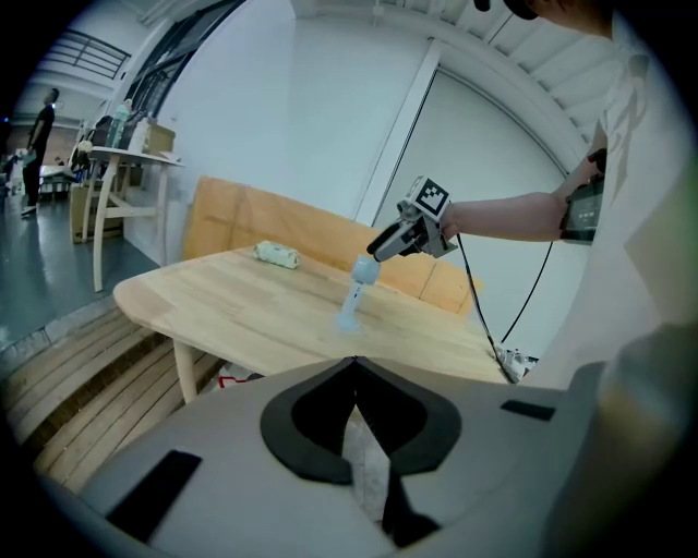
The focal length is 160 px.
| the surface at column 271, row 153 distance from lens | 81.4 centimetres |
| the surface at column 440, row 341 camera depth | 50.7 centimetres |
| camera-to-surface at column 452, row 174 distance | 98.5 centimetres |
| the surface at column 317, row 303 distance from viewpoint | 45.4 centimetres |
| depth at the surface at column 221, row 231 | 85.6 centimetres |
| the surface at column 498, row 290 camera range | 117.9 centimetres |
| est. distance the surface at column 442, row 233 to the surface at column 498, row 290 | 144.9 centimetres |
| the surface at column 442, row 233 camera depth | 30.2 centimetres |
